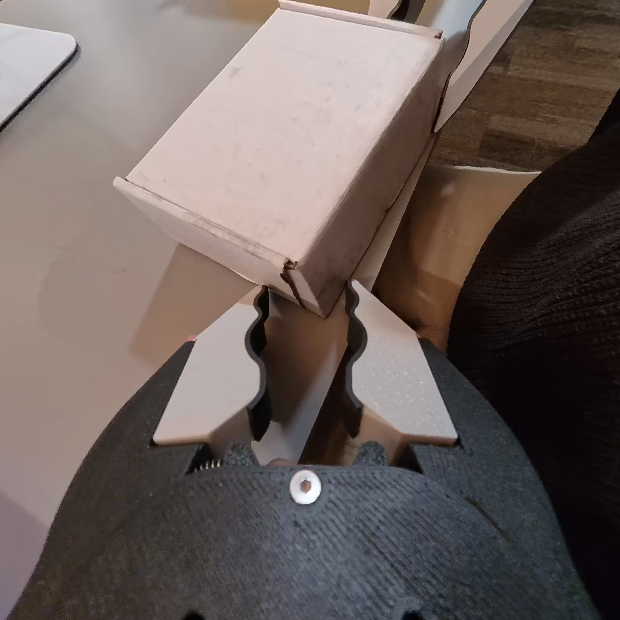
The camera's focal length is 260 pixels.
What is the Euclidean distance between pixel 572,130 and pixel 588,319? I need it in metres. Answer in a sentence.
That's roughly 1.483m.

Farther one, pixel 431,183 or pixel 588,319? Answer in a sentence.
Pixel 431,183 is the more distant one.

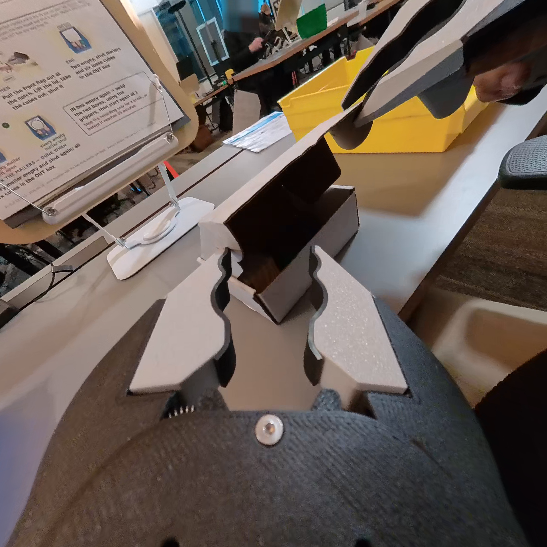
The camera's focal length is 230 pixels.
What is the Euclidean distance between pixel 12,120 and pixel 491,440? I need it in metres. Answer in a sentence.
That's roughly 0.564m.

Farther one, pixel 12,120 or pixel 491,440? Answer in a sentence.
Pixel 12,120 is the more distant one.

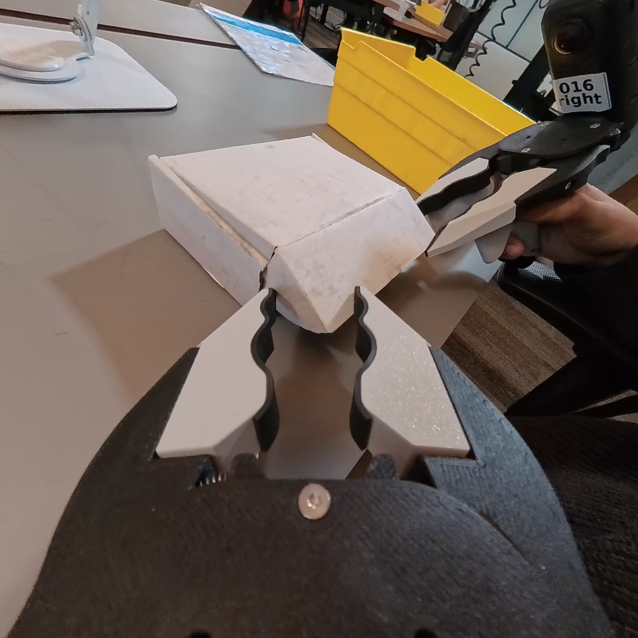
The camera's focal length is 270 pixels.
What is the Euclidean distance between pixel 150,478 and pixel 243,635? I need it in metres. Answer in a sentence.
That's roughly 0.034m.

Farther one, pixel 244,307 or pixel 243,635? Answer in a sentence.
Pixel 244,307 is the more distant one.

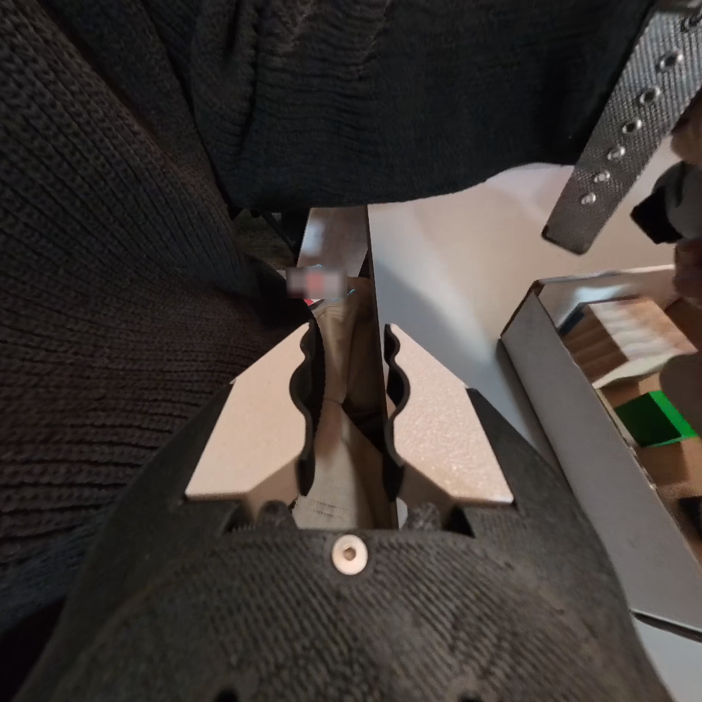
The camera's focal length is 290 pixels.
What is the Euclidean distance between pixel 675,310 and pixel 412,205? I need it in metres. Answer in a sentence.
That's roughly 0.220m.

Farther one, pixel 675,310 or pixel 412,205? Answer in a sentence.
Pixel 412,205 is the more distant one.

